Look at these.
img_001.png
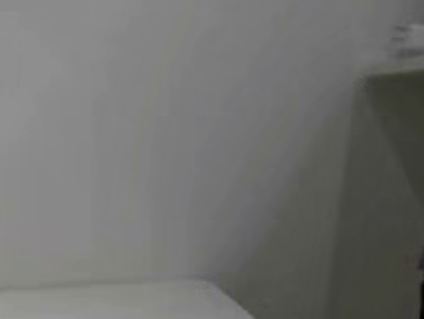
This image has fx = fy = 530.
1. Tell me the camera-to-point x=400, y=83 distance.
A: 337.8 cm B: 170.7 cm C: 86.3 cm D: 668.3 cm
C: 86.3 cm
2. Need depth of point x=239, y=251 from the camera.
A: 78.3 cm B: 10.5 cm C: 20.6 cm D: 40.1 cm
A: 78.3 cm
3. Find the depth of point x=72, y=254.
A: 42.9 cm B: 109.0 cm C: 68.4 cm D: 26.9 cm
C: 68.4 cm
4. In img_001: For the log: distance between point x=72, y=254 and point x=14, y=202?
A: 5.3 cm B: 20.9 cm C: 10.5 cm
C: 10.5 cm
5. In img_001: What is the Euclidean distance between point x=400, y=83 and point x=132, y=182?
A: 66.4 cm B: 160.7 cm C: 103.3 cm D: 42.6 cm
D: 42.6 cm
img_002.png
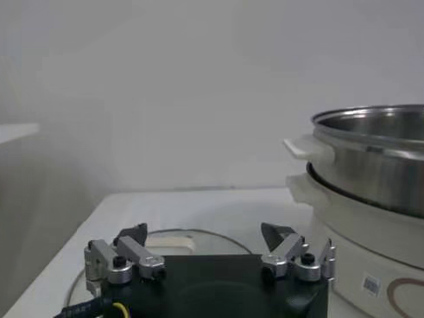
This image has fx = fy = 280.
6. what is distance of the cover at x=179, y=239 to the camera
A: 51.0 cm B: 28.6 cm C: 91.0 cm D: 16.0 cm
A: 51.0 cm
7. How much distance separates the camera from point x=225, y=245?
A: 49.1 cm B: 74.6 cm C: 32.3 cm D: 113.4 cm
A: 49.1 cm
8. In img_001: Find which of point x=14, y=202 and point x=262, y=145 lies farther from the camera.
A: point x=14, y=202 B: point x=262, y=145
B: point x=262, y=145
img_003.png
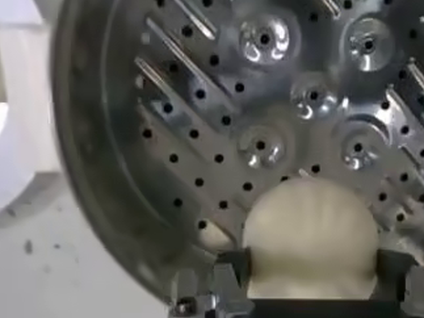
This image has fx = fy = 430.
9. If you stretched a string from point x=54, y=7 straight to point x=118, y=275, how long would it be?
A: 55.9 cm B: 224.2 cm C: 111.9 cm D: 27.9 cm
D: 27.9 cm
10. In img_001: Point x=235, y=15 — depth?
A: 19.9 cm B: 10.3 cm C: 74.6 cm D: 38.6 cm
C: 74.6 cm
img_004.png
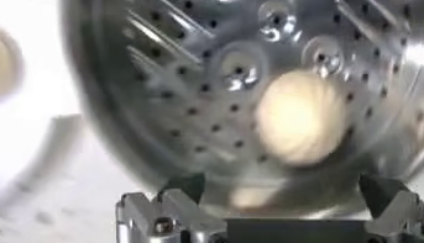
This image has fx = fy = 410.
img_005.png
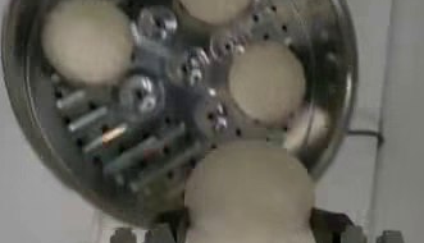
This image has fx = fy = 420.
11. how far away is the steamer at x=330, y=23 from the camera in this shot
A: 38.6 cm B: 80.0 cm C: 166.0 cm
A: 38.6 cm
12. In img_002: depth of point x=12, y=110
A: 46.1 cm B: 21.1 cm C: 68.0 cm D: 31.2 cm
C: 68.0 cm
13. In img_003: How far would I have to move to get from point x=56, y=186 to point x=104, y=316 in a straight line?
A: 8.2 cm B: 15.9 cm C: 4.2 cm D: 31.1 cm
B: 15.9 cm
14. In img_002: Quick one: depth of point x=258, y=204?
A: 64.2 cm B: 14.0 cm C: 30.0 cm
A: 64.2 cm
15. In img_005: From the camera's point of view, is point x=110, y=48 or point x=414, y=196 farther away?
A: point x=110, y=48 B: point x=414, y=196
B: point x=414, y=196
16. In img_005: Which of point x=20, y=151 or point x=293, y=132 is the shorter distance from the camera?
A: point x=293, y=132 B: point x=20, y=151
A: point x=293, y=132
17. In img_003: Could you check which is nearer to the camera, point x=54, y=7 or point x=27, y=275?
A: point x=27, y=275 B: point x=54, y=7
B: point x=54, y=7
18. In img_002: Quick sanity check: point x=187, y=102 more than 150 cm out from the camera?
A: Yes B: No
B: No
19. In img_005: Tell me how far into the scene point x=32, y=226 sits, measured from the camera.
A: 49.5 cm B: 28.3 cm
A: 49.5 cm
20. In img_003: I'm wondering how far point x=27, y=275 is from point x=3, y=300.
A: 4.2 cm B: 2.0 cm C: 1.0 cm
A: 4.2 cm
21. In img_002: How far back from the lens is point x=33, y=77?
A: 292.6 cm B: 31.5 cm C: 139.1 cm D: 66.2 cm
D: 66.2 cm
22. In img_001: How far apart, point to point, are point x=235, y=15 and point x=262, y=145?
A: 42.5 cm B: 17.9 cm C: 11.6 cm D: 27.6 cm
B: 17.9 cm
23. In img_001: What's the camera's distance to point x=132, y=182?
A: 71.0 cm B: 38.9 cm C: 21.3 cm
A: 71.0 cm
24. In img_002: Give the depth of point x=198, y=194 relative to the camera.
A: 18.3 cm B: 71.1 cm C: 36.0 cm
B: 71.1 cm
